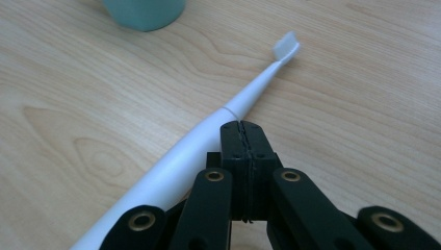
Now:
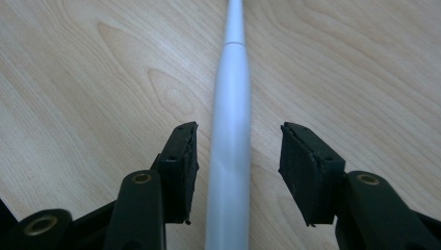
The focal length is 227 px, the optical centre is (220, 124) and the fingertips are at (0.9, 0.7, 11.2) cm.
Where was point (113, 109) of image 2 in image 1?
[35, 189]
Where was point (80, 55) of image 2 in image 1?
[2, 142]
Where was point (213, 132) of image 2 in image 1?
[140, 183]
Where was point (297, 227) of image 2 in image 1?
out of view
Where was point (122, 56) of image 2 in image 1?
[47, 133]
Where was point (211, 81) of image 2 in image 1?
[139, 137]
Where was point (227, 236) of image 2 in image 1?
out of view
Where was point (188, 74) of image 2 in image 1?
[116, 135]
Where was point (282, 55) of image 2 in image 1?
[206, 97]
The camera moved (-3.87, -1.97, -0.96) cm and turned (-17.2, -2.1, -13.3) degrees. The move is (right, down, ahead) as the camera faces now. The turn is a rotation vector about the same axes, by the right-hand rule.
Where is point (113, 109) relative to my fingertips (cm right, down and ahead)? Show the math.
Match in image 1: (35, 189)
Lens distortion: small
Without the rotation = (35, 189) rotated by (17.2, 2.1, 13.3) degrees = (49, 78)
Disparity in x = 49 - 113 = -64 px
Pixels from centre = 49 - 220 = -171 px
Depth = (focal length * move right - pixels from centre * move ahead) / disparity = (227 * (-3.87) - (-171) * (-0.96)) / (-64) = (-878.49 - 164.16) / (-64) = -1042.65 / (-64) = 16.3 cm
Right of the camera = (x - centre x) * depth / focal length = (113 - 220) * 16.3 / 227 = -7.7 cm
Down from the camera = (y - centre y) * depth / focal length = (109 - 124) * 16.3 / 227 = -1.1 cm
From the fingertips = (right, down, depth) - fingertips = (-7.7, -1.1, 16.3) - (0.9, 0.7, 11.2) = (-8.6, -1.8, 5.1) cm
Would closing now pinch that exact spot? no
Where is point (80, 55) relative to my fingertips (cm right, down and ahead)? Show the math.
Match in image 1: (2, 142)
Lens distortion: small
Without the rotation = (2, 142) rotated by (17.2, 2.1, 13.3) degrees = (16, 23)
Disparity in x = 16 - 80 = -64 px
Pixels from centre = 16 - 220 = -204 px
Depth = (focal length * move right - pixels from centre * move ahead) / disparity = (227 * (-3.87) - (-204) * (-0.96)) / (-64) = (-878.49 - 195.84) / (-64) = -1074.33 / (-64) = 16.8 cm
Right of the camera = (x - centre x) * depth / focal length = (80 - 220) * 16.8 / 227 = -10.4 cm
Down from the camera = (y - centre y) * depth / focal length = (55 - 124) * 16.8 / 227 = -5.1 cm
From the fingertips = (right, down, depth) - fingertips = (-10.4, -5.1, 16.8) - (0.9, 0.7, 11.2) = (-11.3, -5.8, 5.6) cm
Would closing now pinch that exact spot? no
